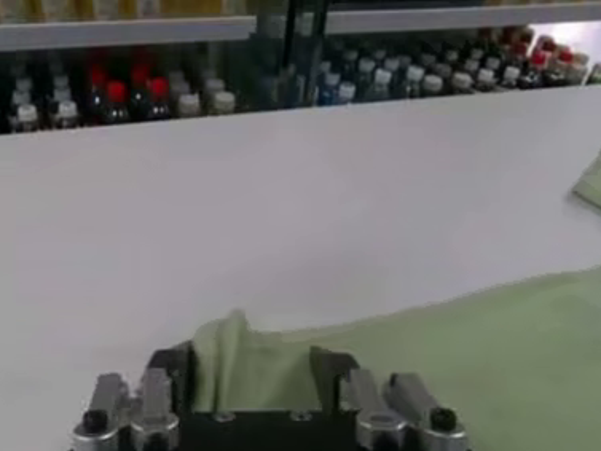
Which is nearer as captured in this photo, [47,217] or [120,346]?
[120,346]

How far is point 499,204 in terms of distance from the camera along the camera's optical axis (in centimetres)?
38.5

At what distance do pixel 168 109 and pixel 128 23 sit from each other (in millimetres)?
164

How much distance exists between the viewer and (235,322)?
246 millimetres

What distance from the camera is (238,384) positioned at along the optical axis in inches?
9.46

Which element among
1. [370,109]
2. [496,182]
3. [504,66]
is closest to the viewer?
[496,182]

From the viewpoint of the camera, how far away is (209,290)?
0.884ft

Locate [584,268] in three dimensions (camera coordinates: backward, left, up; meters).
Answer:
(-0.340, -0.167, -0.026)

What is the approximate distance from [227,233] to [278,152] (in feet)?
0.353

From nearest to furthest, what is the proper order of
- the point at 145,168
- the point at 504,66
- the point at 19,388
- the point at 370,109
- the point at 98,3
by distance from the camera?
the point at 19,388 < the point at 145,168 < the point at 370,109 < the point at 98,3 < the point at 504,66

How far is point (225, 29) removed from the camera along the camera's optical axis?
891 millimetres

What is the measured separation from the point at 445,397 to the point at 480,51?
1.274 m

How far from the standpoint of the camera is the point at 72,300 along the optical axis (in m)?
0.247

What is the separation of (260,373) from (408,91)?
1.016 meters

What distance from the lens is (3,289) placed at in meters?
0.245

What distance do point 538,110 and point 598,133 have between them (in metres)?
0.053

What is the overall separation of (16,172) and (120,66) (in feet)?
2.349

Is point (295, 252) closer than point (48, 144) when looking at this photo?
Yes

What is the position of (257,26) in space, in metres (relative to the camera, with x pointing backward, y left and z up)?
(-0.921, 0.077, 0.346)

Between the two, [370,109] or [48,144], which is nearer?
[48,144]

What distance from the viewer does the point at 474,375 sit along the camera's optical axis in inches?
9.98

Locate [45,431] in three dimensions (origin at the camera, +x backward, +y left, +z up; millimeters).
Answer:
(-192, 100, -81)

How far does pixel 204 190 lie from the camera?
1.118ft
